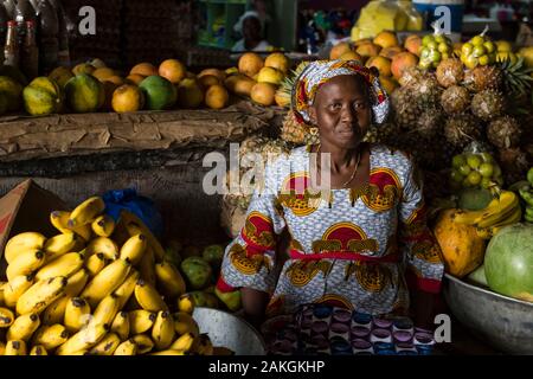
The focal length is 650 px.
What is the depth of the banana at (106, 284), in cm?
147.5
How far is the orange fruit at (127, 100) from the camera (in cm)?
331.2
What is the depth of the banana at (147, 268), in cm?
162.9
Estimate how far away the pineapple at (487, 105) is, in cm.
340.6
